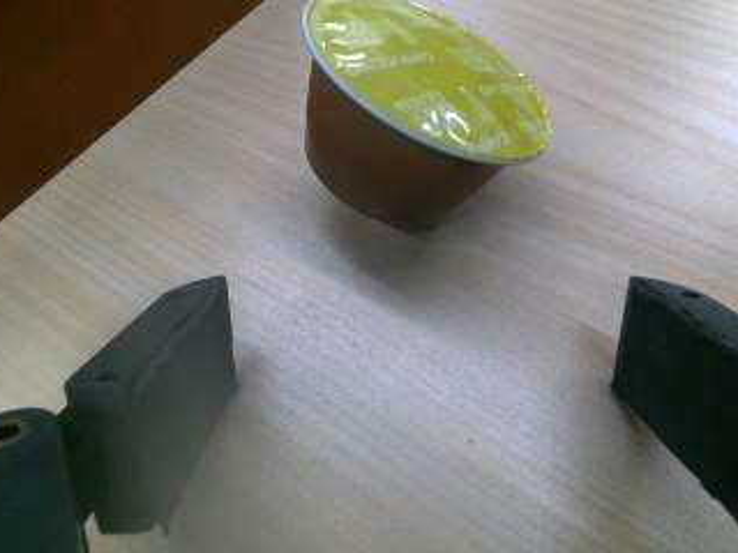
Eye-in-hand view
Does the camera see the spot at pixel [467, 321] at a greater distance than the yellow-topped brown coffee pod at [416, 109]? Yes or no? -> yes
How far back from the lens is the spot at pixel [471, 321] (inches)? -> ~4.4 inches
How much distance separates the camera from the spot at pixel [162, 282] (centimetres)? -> ~11.7 centimetres
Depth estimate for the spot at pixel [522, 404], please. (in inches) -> ~4.0 inches
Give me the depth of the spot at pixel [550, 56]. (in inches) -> ~5.9 inches
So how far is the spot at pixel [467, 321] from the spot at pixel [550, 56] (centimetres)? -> ~9.2 centimetres
